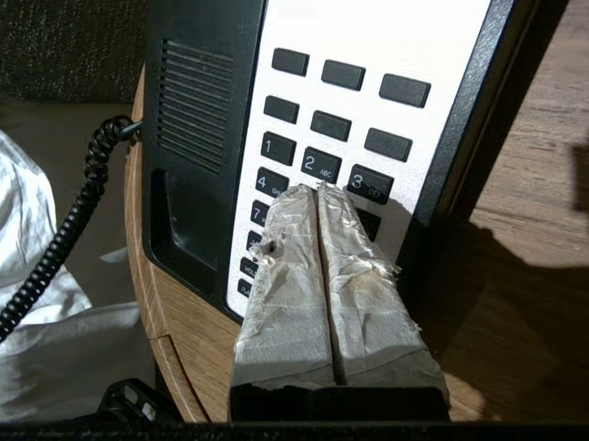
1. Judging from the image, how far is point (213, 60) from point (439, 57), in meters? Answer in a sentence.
The segment joining point (213, 60) and point (439, 57) has a length of 0.091 meters.
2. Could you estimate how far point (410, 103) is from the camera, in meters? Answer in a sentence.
Along the camera's viewing axis, point (410, 103) is 0.120 meters out.
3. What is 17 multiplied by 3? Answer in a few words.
51
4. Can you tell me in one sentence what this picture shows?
A gripper with two worn, tape-wrapped fingers reaches over the keypad of a black desk phone on a wooden surface.
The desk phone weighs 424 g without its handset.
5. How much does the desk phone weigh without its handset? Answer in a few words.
424 g
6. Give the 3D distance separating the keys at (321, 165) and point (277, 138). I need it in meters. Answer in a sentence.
The direct distance between the keys at (321, 165) and point (277, 138) works out to 0.023 meters.
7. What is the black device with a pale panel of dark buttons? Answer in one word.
Telephone
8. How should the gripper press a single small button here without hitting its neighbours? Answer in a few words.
Close the fingers and press gently
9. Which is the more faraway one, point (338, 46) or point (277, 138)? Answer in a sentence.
Of point (338, 46) and point (277, 138), the one farther from the camera is point (277, 138).
